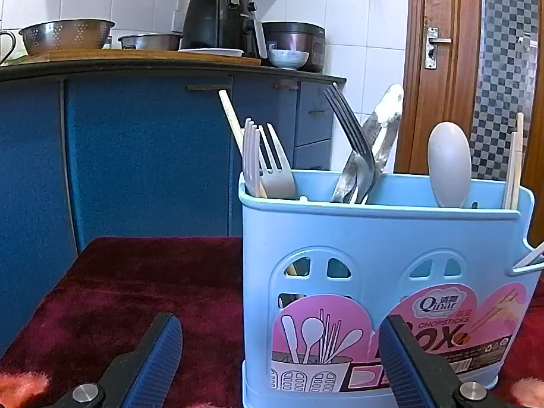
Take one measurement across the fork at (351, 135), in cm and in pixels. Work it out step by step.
Physical span: about 5.8 cm
Edge pixels: (340, 92), (367, 194)
Span in the image = sqrt((367 - 340)^2 + (194 - 92)^2) = 106 px
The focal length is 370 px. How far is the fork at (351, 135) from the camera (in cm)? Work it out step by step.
Distance from the camera = focal length * physical span / span in the image = 370 * 5.8 / 106 = 20.2 cm
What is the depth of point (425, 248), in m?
0.165
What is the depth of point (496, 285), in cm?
18.2
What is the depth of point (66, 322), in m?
0.268
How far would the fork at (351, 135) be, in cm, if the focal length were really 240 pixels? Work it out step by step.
Distance from the camera = focal length * physical span / span in the image = 240 * 5.8 / 106 = 13.1 cm
